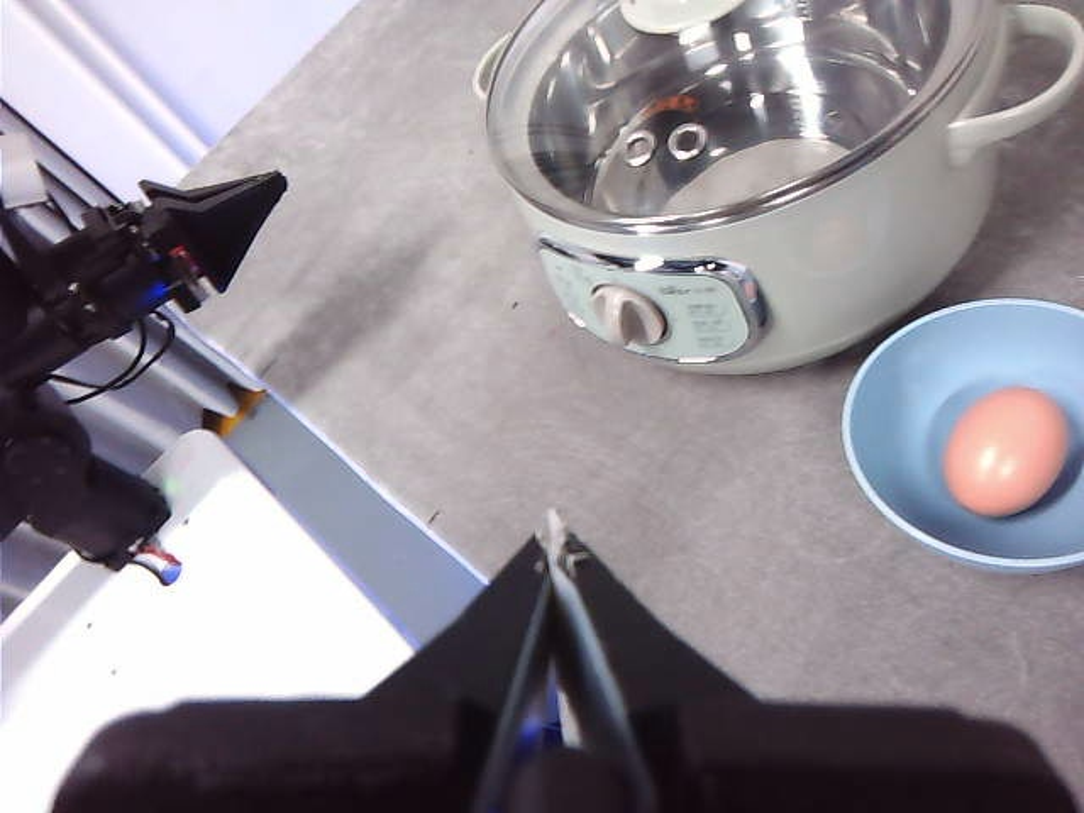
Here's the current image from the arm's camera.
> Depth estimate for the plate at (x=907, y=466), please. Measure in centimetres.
35.3
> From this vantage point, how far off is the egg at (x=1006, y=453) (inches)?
12.5
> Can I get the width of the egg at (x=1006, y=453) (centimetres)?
5.8
